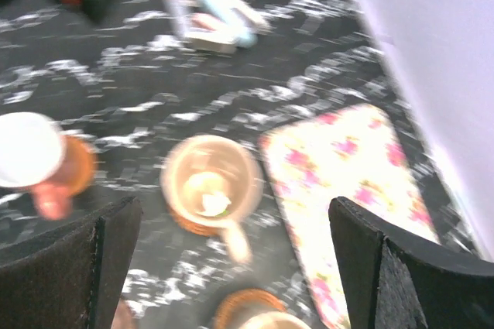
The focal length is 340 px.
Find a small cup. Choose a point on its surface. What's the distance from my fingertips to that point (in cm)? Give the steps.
Where the fingertips would meet: at (233, 202), depth ≈ 14.9 cm
Small cup: at (37, 161), depth ≈ 35.6 cm
Ahead = object depth − fingertip depth = 35.6 − 14.9 = 20.7 cm
Right of the fingertips ≈ -22.1 cm
Down from the fingertips ≈ -1.9 cm
Distance = √(ahead² + right² + down²) = √(20.7² + (-22.1)² + (-1.9)²) = 30.3 cm
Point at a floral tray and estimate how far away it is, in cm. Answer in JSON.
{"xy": [334, 155], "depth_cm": 51.8}
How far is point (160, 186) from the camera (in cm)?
46.8
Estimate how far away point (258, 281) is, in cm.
46.2
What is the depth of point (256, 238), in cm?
47.4
